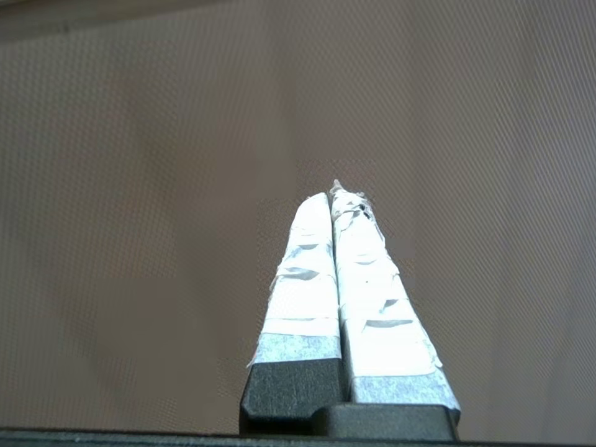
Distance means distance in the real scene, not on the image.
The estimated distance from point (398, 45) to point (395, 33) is 8 millimetres.
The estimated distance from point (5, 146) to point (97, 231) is 80 millimetres.
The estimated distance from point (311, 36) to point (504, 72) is 118 millimetres.
